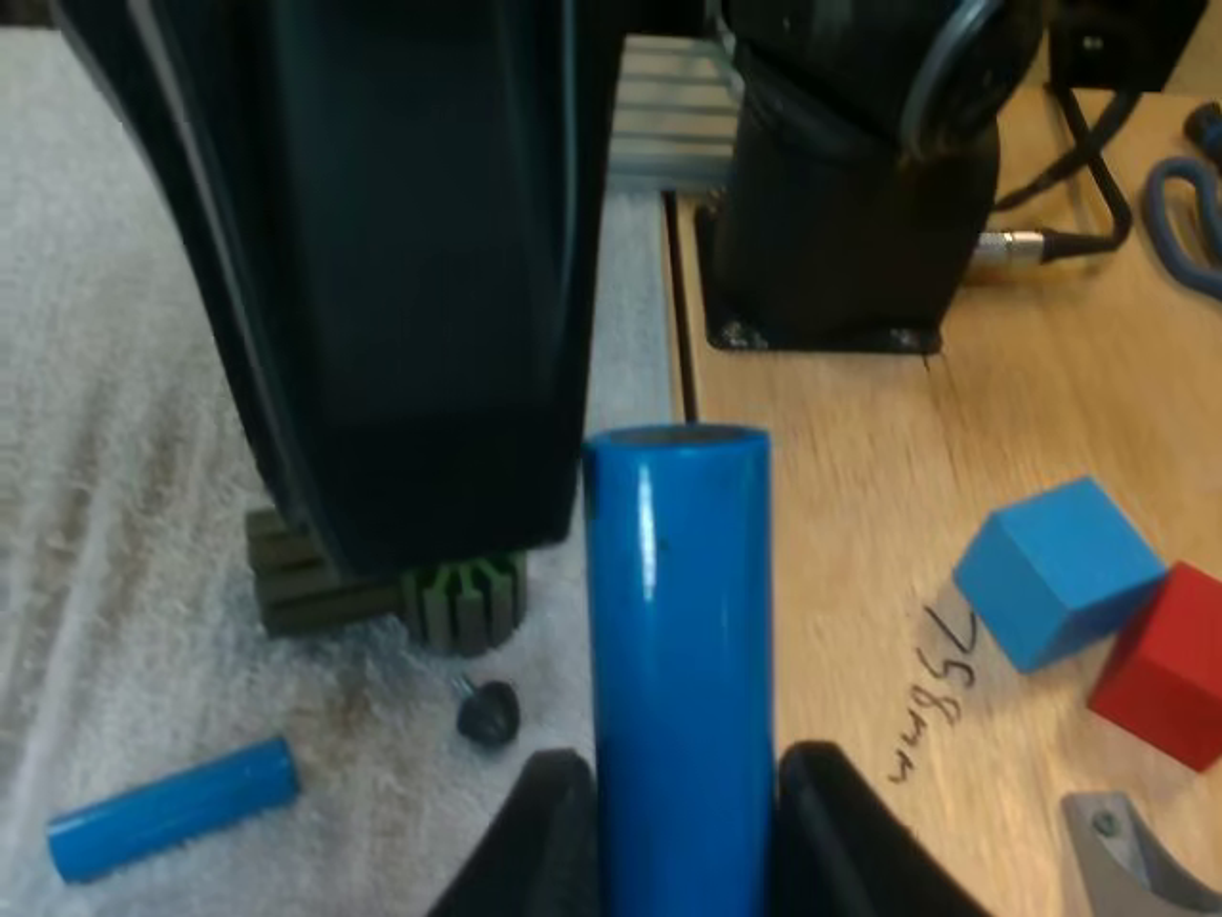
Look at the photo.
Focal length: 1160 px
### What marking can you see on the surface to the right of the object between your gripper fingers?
There is dark handwriting that looks like "758mm".

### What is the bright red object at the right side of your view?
A red cube

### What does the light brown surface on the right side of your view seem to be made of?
It seems to be made of wood.

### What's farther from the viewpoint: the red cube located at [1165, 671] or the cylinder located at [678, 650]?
The red cube.

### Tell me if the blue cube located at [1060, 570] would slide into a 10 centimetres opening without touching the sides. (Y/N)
Y.

